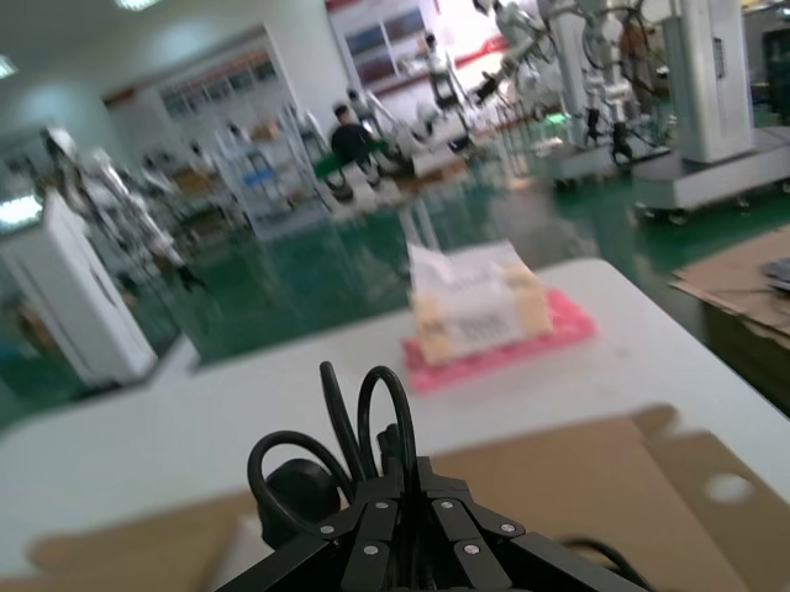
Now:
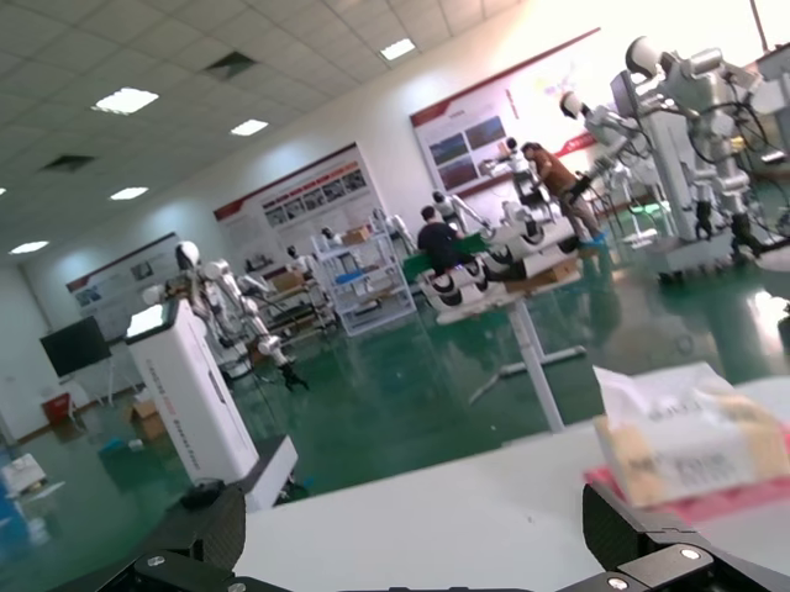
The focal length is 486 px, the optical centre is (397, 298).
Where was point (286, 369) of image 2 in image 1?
[184, 271]
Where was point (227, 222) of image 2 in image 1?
[120, 112]
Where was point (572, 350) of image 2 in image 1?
hidden
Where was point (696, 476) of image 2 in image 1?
[477, 334]
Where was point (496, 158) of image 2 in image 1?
[415, 55]
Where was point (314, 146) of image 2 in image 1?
[216, 27]
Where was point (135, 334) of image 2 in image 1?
[2, 235]
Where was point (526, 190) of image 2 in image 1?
[443, 92]
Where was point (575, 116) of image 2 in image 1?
[486, 11]
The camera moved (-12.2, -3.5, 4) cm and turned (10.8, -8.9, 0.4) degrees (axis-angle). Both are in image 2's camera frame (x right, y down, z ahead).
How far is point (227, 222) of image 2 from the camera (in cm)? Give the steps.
In image 1: (120, 112)
Lens distortion: small
Corrected for the turn = (120, 112) rotated by (-10.8, 8.9, -0.4) degrees = (222, 222)
Parallax in x = 222 - 227 = -5 px, too small to triangulate
Estimated depth: about 702.3 cm
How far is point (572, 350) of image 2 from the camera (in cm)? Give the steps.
In image 1: hidden, so can't triangulate
Estimated depth: about 260.8 cm
